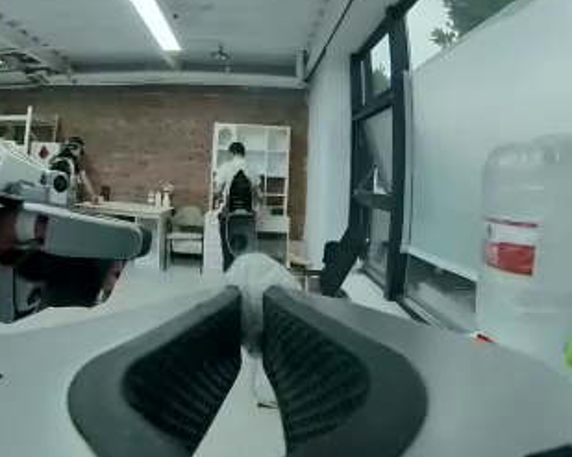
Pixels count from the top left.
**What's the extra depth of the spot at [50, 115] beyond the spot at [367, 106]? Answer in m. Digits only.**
0.79

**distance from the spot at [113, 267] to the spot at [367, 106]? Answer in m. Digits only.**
2.65

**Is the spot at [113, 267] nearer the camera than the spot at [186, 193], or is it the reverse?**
spot at [113, 267]

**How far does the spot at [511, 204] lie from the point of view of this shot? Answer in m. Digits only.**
0.49

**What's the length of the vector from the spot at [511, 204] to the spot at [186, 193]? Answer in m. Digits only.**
3.71

